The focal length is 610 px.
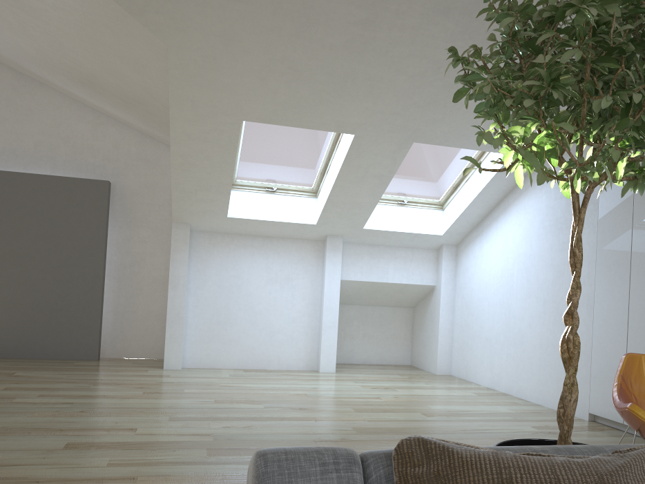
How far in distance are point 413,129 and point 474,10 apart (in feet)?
4.72

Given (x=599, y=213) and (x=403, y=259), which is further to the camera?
(x=403, y=259)

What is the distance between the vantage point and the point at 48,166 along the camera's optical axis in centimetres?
808

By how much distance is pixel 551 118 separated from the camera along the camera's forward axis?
1.94m

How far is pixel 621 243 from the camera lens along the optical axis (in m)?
4.91

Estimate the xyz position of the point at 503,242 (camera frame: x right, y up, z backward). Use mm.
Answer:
(2054, 2, -6839)

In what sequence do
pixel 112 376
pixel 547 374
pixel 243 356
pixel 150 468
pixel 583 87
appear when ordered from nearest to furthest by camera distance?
pixel 583 87, pixel 150 468, pixel 547 374, pixel 112 376, pixel 243 356

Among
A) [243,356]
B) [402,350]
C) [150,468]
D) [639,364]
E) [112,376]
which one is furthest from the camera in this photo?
[402,350]

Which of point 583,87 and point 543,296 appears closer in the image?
point 583,87

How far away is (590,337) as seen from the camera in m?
5.18

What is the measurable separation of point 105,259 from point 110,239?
337 mm

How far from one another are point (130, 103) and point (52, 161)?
1.73 m

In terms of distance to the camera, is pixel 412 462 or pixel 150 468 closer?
pixel 412 462

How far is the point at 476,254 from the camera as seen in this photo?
7.47m

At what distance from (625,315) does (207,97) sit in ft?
12.8

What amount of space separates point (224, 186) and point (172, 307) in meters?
1.66

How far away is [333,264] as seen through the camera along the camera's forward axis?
7689 millimetres

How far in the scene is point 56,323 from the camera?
7.66 meters

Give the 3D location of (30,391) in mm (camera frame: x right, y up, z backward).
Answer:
(-2523, -1298, -5424)

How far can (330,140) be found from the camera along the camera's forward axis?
6555mm

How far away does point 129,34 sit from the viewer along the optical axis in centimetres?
492

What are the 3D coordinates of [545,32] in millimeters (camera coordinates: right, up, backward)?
(572, 537, -1572)

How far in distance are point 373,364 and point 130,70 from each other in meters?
5.01
